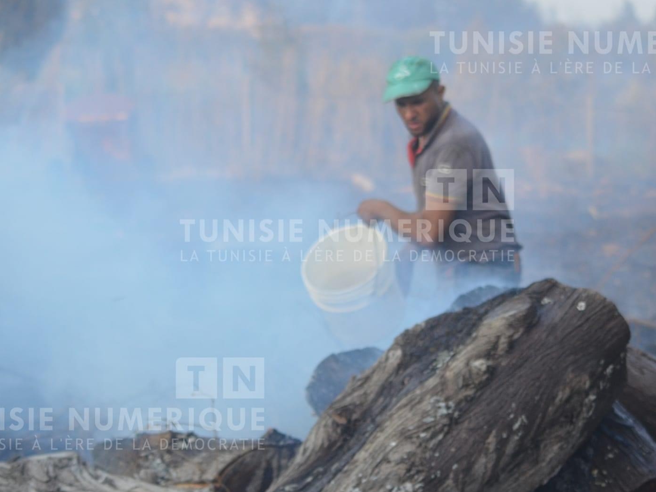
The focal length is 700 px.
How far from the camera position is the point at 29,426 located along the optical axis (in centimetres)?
411

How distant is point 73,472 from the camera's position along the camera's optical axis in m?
2.72

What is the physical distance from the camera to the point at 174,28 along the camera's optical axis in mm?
19689

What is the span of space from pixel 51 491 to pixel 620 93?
15.9 meters

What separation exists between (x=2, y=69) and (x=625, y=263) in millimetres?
11772

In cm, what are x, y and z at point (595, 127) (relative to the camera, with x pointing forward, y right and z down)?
(1492, 578, -256)

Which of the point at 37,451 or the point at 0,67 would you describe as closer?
the point at 37,451

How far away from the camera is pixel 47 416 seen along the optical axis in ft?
13.9

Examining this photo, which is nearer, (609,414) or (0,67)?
(609,414)

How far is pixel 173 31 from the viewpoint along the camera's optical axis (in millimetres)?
19190

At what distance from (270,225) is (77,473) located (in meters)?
5.51

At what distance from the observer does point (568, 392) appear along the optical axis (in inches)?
94.4

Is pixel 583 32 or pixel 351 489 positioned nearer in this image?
pixel 351 489

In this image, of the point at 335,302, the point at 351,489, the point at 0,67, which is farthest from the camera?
the point at 0,67

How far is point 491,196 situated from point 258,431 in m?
1.86

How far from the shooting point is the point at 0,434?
402 cm

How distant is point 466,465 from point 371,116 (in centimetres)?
1262

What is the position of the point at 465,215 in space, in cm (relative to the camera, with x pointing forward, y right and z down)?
(384, 76, -17)

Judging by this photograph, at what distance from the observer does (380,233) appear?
12.6 feet

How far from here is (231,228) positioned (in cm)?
756

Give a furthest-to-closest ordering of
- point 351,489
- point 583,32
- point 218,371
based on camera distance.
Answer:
point 583,32
point 218,371
point 351,489

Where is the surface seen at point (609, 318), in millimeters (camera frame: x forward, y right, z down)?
(2471, 1005, 258)

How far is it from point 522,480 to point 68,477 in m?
1.68
